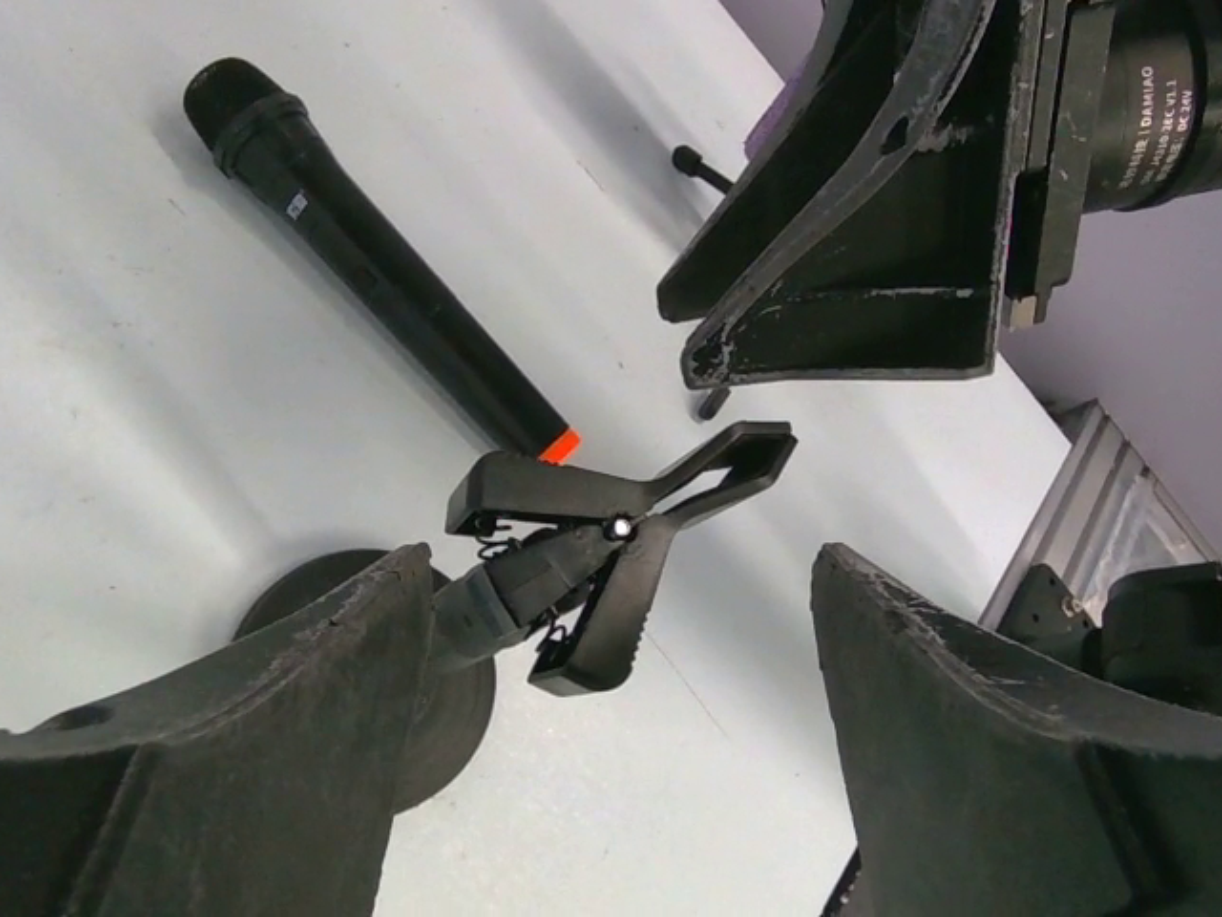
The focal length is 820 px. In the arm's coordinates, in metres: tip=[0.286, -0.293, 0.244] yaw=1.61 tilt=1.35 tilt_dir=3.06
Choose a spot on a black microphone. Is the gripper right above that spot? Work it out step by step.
Black microphone: pixel (251, 119)
Going straight down, the gripper lands at: (355, 724)
Error right in the picture ≈ -0.091 m
Error up in the picture ≈ 0.248 m
Picture right, in the arm's axes = (cos(yaw), sin(yaw)) = (cos(1.61), sin(1.61)) = (-0.039, 0.999)
Picture up, in the arm's axes = (-sin(yaw), cos(yaw)) = (-0.999, -0.039)
Move = error right * picture right + error up * picture up = -0.091 * (-0.039, 0.999) + 0.248 * (-0.999, -0.039) = (-0.244, -0.101) m
New position = tip + move = (0.286, -0.293) + (-0.244, -0.101) = (0.042, -0.394) m
Length of the move = sqrt((-0.244)^2 + (-0.101)^2) = 0.264 m
Lined up (within 0.02 m)? 0.264 >= 0.02, so no
